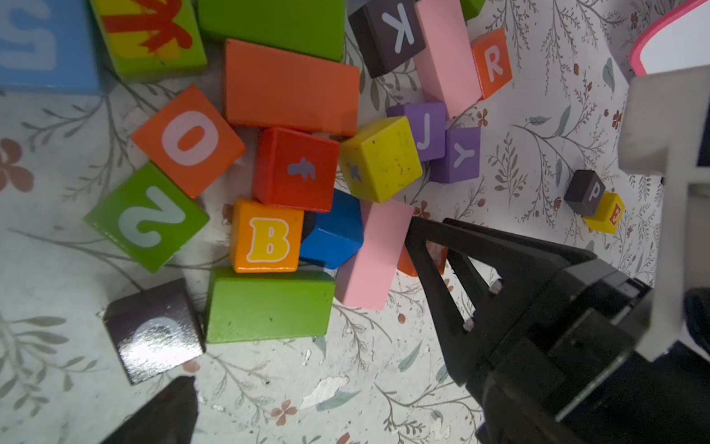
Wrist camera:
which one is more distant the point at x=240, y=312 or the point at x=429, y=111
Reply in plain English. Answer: Of the point at x=240, y=312 and the point at x=429, y=111, the more remote from the camera is the point at x=429, y=111.
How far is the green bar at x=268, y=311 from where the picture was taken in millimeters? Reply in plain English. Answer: The distance between the camera and the green bar at x=268, y=311 comes out to 141 millimeters.
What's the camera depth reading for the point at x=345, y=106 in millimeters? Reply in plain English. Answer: The distance between the camera and the point at x=345, y=106 comes out to 140 millimeters.
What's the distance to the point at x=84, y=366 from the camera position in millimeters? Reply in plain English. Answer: The estimated depth of the point at x=84, y=366 from the camera is 122 millimeters.
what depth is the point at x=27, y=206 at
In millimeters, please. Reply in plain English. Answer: The distance between the lens and the point at x=27, y=206 is 105 millimeters.
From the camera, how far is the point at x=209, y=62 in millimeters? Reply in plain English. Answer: Looking through the camera, the point at x=209, y=62 is about 122 millimeters away.
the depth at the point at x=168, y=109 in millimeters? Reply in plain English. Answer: In camera coordinates, the point at x=168, y=109 has a depth of 108 millimeters.
